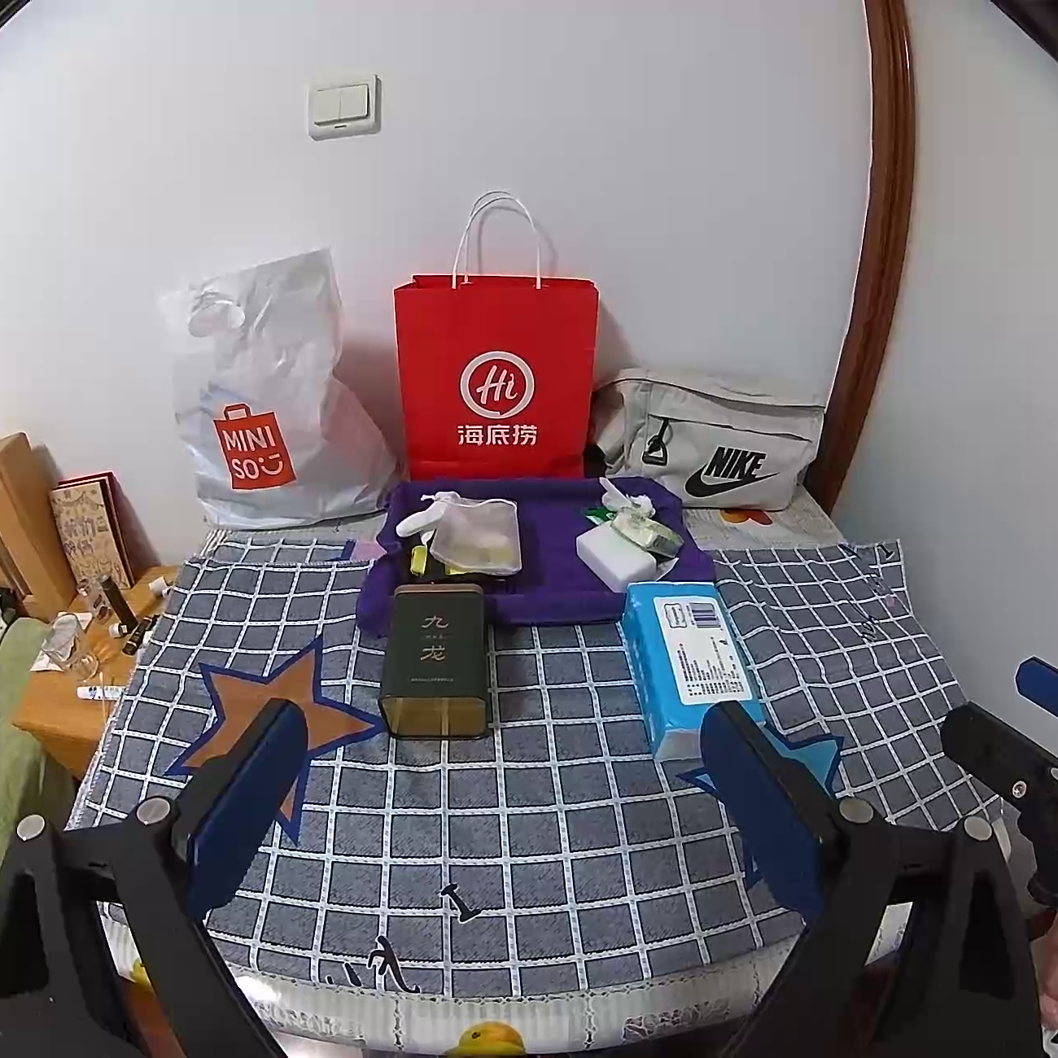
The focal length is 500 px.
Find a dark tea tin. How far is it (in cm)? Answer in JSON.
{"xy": [435, 662], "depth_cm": 36.9}
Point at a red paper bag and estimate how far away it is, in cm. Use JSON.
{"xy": [496, 373], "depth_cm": 54.6}
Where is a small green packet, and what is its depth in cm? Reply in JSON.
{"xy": [646, 533], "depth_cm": 50.0}
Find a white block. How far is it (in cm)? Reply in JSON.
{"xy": [614, 556], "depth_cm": 51.4}
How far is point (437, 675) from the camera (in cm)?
36.0
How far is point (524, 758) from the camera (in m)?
0.374
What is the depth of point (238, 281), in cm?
36.6
